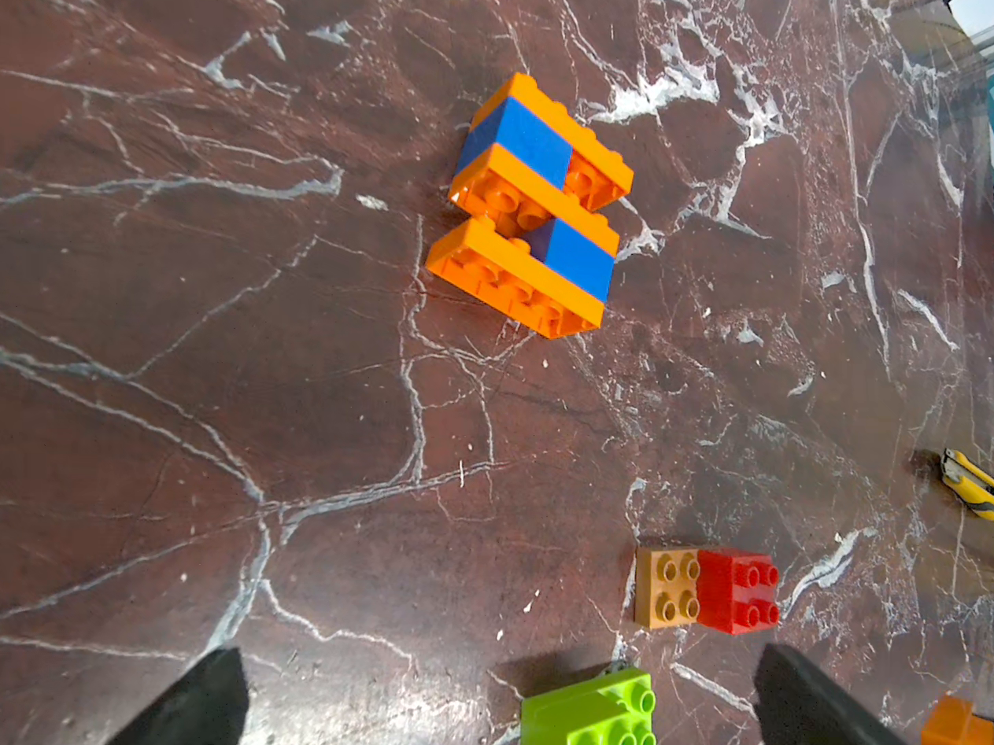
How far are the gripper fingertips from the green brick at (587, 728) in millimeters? 121 millimeters
